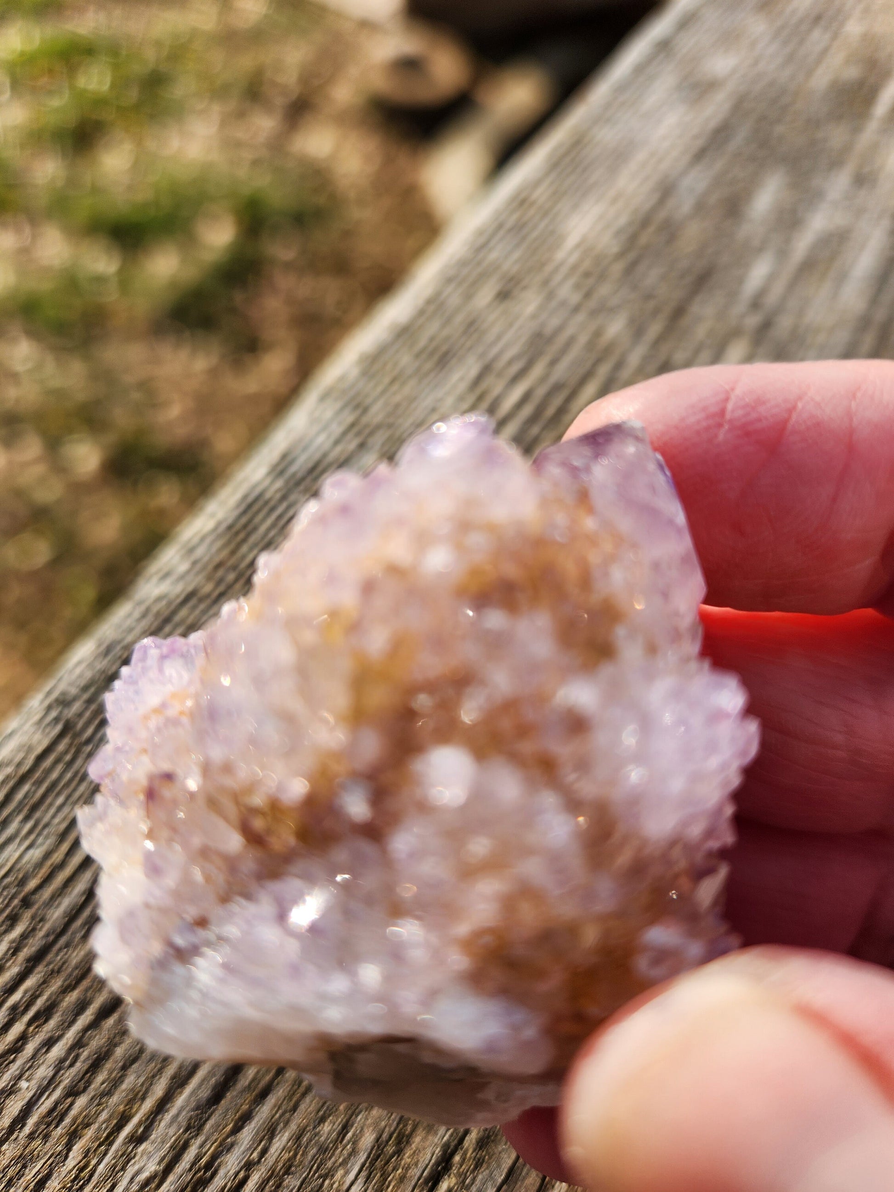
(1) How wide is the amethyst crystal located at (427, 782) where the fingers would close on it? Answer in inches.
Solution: Approx. 2.2 in
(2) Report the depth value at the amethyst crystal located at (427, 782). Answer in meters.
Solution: Approx. 0.105 m
